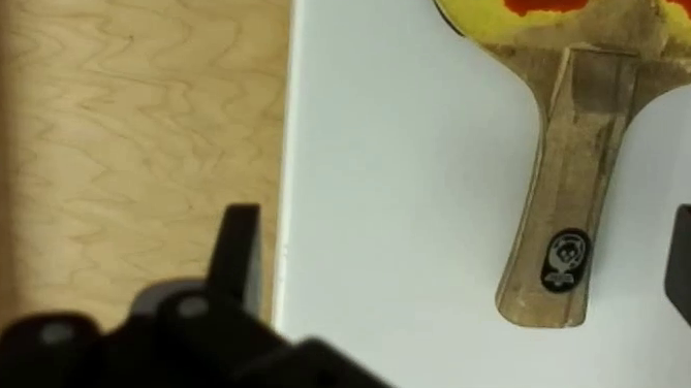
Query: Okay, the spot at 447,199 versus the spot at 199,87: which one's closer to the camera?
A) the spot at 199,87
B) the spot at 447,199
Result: B
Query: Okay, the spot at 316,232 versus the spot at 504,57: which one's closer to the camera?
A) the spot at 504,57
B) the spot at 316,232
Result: A
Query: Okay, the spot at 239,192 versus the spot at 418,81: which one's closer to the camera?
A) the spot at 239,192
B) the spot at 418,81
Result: B
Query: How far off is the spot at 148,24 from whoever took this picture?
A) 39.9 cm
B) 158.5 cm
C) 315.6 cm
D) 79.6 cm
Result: A
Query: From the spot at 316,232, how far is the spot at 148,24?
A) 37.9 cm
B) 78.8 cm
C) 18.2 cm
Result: C
